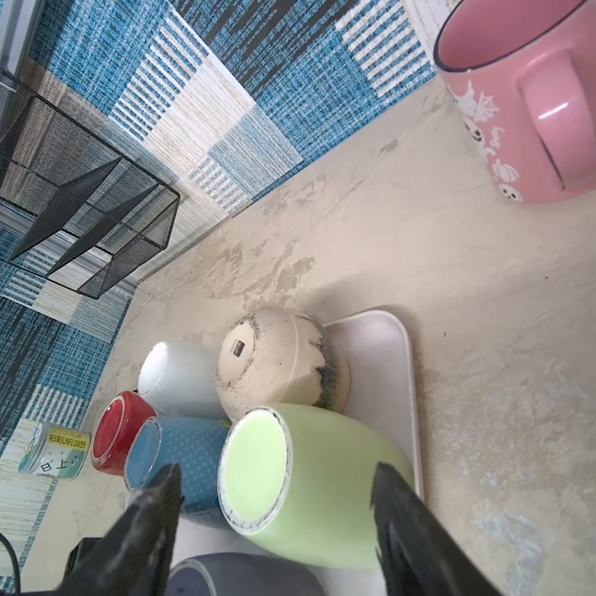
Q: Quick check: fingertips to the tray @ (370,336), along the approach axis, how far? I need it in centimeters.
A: 18.3
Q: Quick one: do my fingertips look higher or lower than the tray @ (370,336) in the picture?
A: Lower.
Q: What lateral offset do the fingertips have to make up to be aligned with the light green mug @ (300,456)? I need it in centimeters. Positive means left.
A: -1.1
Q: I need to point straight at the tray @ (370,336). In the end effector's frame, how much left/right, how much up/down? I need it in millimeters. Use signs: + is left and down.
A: -79, 72
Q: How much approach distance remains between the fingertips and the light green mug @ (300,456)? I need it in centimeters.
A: 5.2
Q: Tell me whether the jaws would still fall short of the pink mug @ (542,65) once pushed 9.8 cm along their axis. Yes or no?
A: Yes.
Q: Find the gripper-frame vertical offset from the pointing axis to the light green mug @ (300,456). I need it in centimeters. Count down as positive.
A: 5.2
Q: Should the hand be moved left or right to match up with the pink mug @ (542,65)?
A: right
